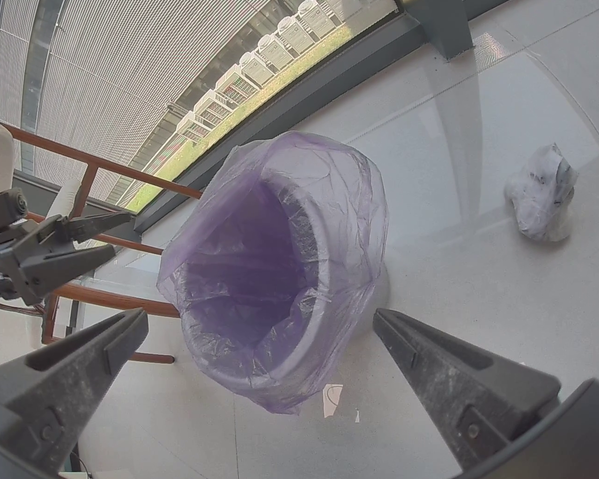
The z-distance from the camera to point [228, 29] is 15.4 in.
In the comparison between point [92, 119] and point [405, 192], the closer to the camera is point [405, 192].
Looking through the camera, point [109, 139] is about 24.5 in away.
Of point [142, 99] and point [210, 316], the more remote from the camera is point [142, 99].
